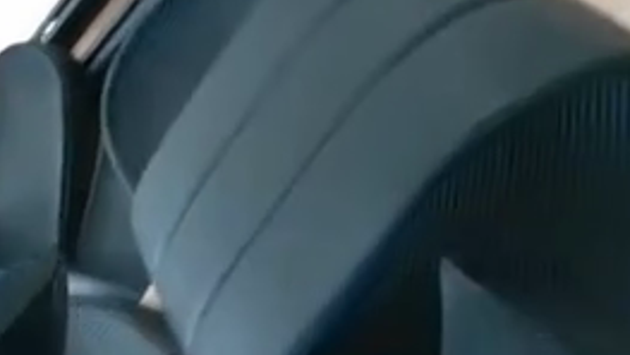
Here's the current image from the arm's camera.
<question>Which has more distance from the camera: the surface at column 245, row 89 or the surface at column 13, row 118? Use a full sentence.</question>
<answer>In this photo, of the surface at column 13, row 118 and the surface at column 245, row 89, the more distant one is the surface at column 13, row 118.</answer>
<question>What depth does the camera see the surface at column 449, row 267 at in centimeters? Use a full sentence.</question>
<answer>The estimated depth of the surface at column 449, row 267 from the camera is 10.7 cm.</answer>
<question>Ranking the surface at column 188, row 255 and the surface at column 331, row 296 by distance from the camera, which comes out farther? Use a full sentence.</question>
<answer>Of the two, the surface at column 188, row 255 and the surface at column 331, row 296, the farther is the surface at column 188, row 255.</answer>
